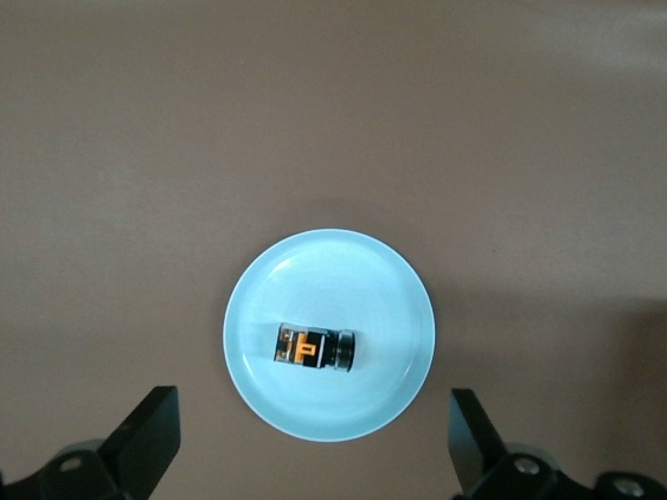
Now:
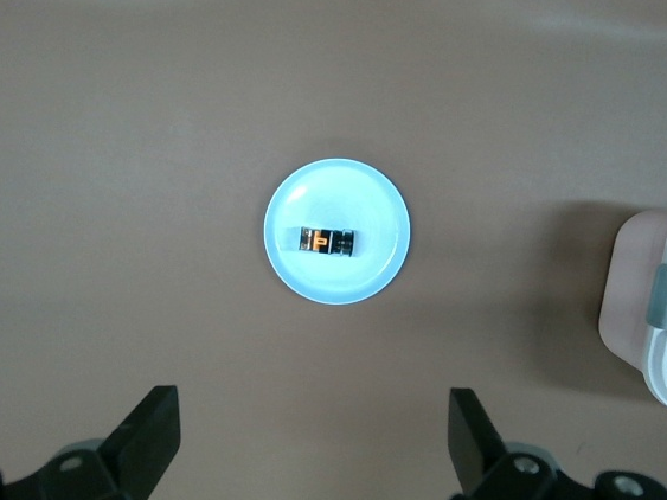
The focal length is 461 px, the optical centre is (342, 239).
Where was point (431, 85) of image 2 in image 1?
[466, 135]
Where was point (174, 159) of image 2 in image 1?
[102, 218]
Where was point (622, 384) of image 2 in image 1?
out of view
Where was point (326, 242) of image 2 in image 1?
[314, 350]
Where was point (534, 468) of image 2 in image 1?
on the gripper
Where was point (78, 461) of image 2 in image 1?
on the gripper
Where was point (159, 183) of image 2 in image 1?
[76, 251]
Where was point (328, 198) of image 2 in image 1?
[320, 283]
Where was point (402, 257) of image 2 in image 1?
[423, 373]
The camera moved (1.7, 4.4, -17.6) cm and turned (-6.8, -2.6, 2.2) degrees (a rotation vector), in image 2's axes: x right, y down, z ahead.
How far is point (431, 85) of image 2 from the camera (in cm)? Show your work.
In image 1: (466, 135)
Lens distortion: small
With the camera's turn undone = (466, 135) rotated by (6.8, 2.6, -2.2) degrees = (488, 68)
Shift in x = 488 − 431 = 57 px
Pixels from centre = 488 − 342 = 146 px
Depth = (focal length × move right − pixels from centre × move ahead) ÷ shift = (461 × 1.7 − 146 × (-17.6)) ÷ 57 = (783.7 − (-2569.6)) ÷ 57 = 3353.3 ÷ 57 = 58.8 cm
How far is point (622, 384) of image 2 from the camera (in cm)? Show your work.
In image 1: out of view, so can't triangulate
Estimated depth ≈ 62.3 cm
